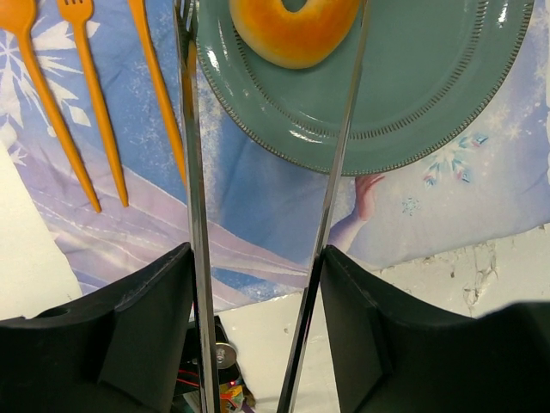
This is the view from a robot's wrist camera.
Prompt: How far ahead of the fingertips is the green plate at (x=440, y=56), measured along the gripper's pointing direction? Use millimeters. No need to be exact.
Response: 150 millimetres

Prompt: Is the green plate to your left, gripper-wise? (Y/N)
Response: N

